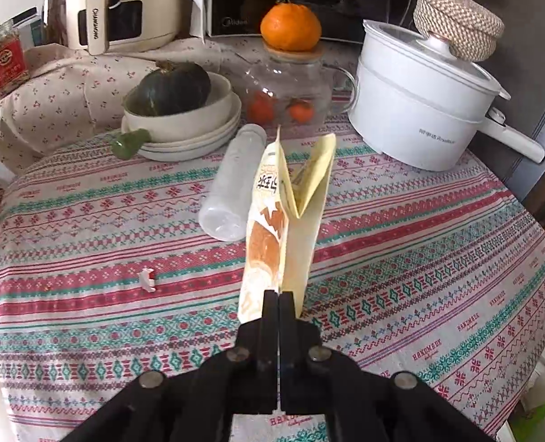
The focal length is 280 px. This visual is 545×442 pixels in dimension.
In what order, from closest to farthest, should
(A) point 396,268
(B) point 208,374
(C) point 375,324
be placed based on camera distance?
1. (B) point 208,374
2. (C) point 375,324
3. (A) point 396,268

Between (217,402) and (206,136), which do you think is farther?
(206,136)

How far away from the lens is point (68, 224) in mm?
261

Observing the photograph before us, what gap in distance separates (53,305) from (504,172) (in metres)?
0.83

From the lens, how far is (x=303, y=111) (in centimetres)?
40.3

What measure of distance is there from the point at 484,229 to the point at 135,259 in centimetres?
45.9

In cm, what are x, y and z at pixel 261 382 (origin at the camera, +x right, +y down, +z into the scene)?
(-0.4, 4.8, 7.2)

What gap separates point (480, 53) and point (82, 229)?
619 millimetres

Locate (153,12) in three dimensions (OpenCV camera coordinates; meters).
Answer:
(-0.213, -0.372, 0.352)

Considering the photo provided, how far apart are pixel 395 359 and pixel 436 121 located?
29.2 cm

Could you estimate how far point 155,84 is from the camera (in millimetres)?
294

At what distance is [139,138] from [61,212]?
0.14 metres

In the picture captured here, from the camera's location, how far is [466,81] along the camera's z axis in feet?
0.79

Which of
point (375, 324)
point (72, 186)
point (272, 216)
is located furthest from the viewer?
point (72, 186)

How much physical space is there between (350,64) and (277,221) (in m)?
0.50

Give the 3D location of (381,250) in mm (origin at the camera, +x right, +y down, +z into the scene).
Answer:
(120, 32, 287)

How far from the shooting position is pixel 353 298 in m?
0.25

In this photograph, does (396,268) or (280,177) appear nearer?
(280,177)

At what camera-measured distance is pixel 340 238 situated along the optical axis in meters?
0.29

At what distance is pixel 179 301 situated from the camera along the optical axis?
0.23 meters

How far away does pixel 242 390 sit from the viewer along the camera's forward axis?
0.07 meters

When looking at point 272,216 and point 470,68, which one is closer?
point 272,216

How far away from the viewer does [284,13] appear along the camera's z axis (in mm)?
274
